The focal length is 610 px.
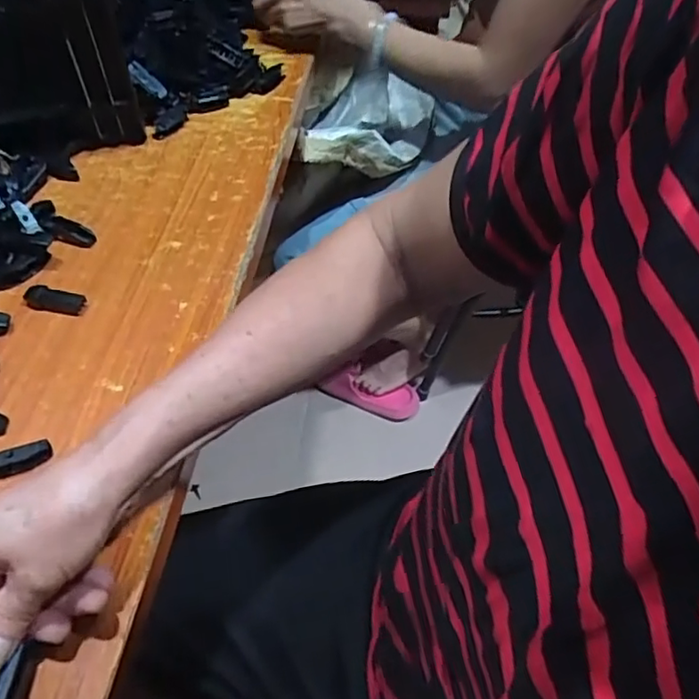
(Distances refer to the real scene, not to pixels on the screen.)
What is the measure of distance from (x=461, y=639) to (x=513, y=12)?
599 mm

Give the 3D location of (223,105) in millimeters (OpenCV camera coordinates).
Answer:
(-146, -281, 686)

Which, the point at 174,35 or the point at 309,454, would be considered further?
the point at 309,454

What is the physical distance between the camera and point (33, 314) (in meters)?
0.492

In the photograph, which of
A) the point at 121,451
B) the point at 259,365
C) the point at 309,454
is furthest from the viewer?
the point at 309,454

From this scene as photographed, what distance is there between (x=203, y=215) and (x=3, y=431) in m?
0.257

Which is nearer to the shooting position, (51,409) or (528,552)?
(528,552)

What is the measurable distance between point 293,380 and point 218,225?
24.8cm

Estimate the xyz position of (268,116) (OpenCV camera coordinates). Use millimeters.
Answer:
(-92, -263, 674)

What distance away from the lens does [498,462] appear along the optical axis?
269mm

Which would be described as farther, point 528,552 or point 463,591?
point 463,591

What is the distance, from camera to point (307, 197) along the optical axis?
2.674 ft

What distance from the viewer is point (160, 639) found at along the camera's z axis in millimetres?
488

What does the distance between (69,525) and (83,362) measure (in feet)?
0.626

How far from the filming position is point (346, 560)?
0.478 m

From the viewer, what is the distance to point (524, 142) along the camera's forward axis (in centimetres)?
27.2

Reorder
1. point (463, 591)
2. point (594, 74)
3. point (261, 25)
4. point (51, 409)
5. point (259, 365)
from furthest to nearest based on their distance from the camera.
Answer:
1. point (261, 25)
2. point (51, 409)
3. point (259, 365)
4. point (463, 591)
5. point (594, 74)

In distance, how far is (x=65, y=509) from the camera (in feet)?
1.008

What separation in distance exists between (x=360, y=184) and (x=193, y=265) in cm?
37.2

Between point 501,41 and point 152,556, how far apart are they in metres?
0.597

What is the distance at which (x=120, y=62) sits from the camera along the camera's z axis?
629mm

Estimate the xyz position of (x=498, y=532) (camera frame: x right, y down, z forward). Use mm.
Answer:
(63, 77, 261)

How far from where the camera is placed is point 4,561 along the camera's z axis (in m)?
0.302
